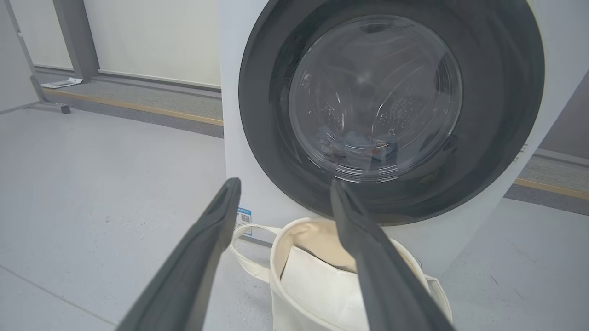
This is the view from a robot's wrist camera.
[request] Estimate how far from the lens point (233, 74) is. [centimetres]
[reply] The depth is 45.5 centimetres.
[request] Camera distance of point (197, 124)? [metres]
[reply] That's 1.414 metres.
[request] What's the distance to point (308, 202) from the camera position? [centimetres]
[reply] The camera is 52.0 centimetres from point (308, 202).
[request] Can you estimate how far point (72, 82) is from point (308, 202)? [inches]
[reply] Best guess: 85.3 inches.
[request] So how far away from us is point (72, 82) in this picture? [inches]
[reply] It's 64.9 inches away.
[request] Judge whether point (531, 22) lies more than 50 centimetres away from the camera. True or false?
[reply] False.
